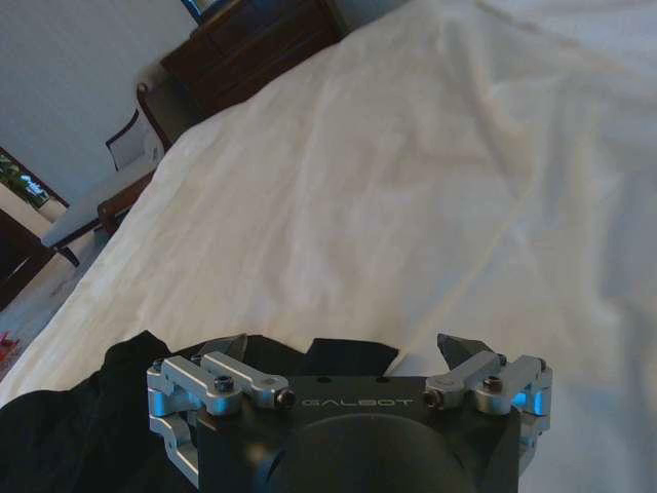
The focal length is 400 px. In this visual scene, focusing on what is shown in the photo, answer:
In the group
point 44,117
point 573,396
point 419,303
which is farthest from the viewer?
point 44,117

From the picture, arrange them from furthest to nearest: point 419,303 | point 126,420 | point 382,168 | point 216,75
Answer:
1. point 216,75
2. point 382,168
3. point 126,420
4. point 419,303

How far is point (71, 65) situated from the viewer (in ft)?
10.59

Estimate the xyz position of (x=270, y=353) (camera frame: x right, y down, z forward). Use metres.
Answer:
(-0.052, 0.099, 0.384)

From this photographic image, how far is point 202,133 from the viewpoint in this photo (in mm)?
1292

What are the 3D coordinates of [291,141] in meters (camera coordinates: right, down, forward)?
(-0.064, -0.207, 0.762)

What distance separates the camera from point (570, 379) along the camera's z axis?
22.4cm

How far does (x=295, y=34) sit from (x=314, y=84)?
1.87m

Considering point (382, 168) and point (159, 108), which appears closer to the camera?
point (382, 168)

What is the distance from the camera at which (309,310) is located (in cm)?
40.3

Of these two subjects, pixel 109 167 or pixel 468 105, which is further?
pixel 109 167

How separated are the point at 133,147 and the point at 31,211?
2144 millimetres

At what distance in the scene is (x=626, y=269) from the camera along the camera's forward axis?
0.824 feet

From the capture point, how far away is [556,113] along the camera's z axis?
38.3 centimetres

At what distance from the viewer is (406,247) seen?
385 millimetres

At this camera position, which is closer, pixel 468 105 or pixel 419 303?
pixel 419 303

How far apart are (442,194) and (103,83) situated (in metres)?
3.75

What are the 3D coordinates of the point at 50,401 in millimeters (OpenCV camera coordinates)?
(-344, 190, 499)

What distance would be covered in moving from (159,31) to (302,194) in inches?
125.15

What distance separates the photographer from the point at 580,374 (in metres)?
0.22

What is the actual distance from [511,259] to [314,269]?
0.20 meters

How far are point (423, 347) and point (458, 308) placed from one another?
0.135 feet

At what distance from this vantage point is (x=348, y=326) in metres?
0.36
